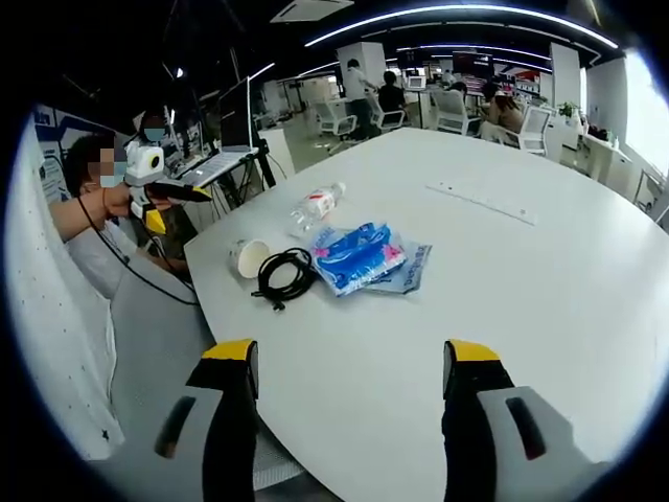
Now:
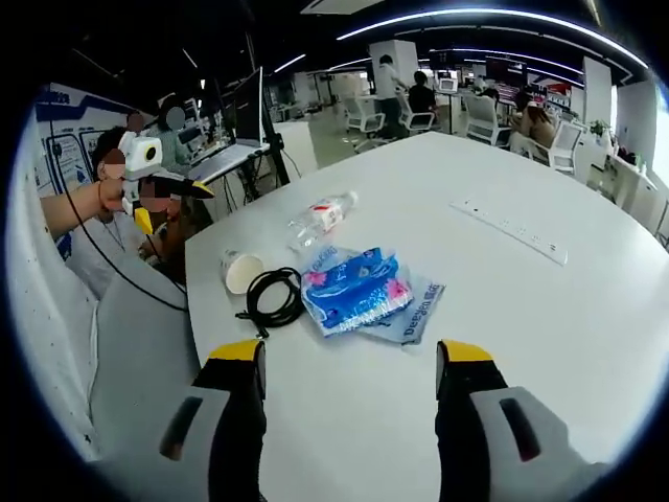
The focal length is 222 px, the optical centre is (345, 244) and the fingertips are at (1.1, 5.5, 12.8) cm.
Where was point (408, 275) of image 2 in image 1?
[400, 240]
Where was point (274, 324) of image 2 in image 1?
[287, 297]
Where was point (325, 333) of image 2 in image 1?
[337, 292]
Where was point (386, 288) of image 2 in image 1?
[382, 252]
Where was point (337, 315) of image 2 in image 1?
[344, 278]
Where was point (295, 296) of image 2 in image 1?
[303, 271]
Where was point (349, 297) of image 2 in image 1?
[353, 262]
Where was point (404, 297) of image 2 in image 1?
[399, 258]
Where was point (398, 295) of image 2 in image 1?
[394, 256]
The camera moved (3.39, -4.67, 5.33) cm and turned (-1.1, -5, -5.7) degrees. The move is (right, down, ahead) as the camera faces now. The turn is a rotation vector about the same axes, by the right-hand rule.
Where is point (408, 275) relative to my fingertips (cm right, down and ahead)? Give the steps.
Same point in image 1: (400, 240)
Lens distortion: small
With the camera's turn undone = (400, 240) rotated by (1.1, 5, 5.7) degrees = (421, 242)
Parallax in y = 242 − 275 = -33 px
Pixels from centre = 242 − 244 = -2 px
Depth = (focal length × move down − pixels from centre × move ahead) / parallax = (222 × (-4.67) − (-2) × 5.33) / (-33) = (-1036.74 − (-10.66)) / (-33) = -1026.08 / (-33) = 31.1 cm
Right of the camera ≈ 9.3 cm
Down from the camera ≈ 4.6 cm
Offset = (right, down, depth) − fingertips = (9.3, 4.6, 31.1) − (1.1, 5.5, 12.8) = (8.2, -0.9, 18.3) cm
Between the fingers? no
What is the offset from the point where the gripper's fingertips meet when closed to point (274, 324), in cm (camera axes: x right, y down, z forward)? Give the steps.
Same point in image 1: (287, 297)
Lens distortion: too large to triangulate
Depth by eye ≈ 28.8 cm
Right of the camera ≈ -10.0 cm
Down from the camera ≈ 11.4 cm
Offset = (right, down, depth) − fingertips = (-10.0, 11.4, 28.8) − (1.1, 5.5, 12.8) = (-11.1, 5.9, 16.0) cm
Between the fingers? no
